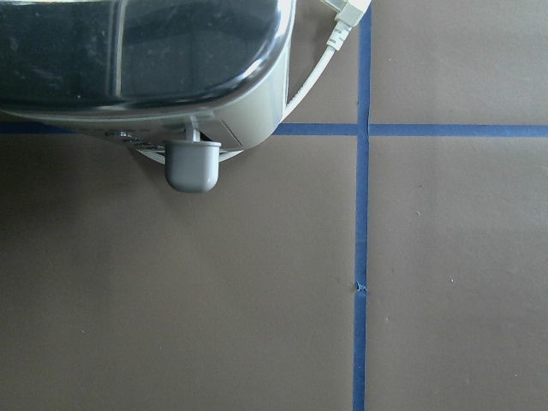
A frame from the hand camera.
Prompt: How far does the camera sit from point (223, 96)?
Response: Roughly 16.0 cm.

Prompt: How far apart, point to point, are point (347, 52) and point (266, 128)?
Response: About 11.7 cm.

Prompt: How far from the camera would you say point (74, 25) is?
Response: Around 15.3 cm.

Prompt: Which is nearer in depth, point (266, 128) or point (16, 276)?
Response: Should be point (266, 128).

